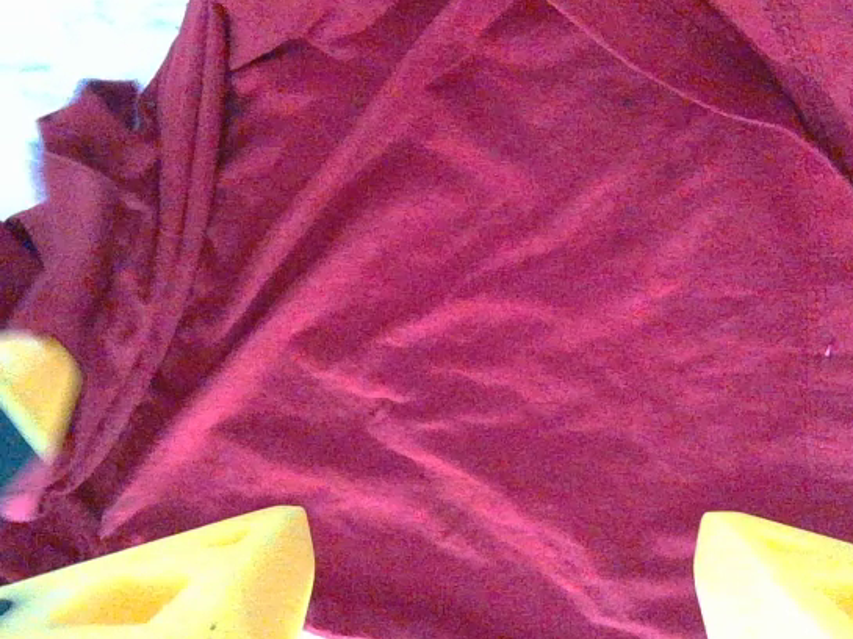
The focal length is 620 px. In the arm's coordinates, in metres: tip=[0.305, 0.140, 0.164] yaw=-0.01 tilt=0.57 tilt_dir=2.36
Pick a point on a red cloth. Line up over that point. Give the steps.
Red cloth: at (489, 243)
Spot straight below the gripper: (674, 384)
Error right in the picture: about -0.076 m
Error up in the picture: about 0.053 m
Picture right, in the arm's axes = (cos(yaw), sin(yaw)) = (cos(-0.01), sin(-0.01)) = (1.000, -0.010)
Picture up, in the arm's axes = (-sin(yaw), cos(yaw)) = (0.010, 1.000)
Move = error right * picture right + error up * picture up = -0.076 * (1.000, -0.010) + 0.053 * (0.010, 1.000) = (-0.075, 0.054) m
Goal = tip + move = (0.305, 0.140) + (-0.075, 0.054) = (0.230, 0.194) m
Distance to move = sqrt((-0.075)^2 + 0.054^2) = 0.092 m
Lined up already (within 0.02 m)? 0.092 >= 0.02, so no
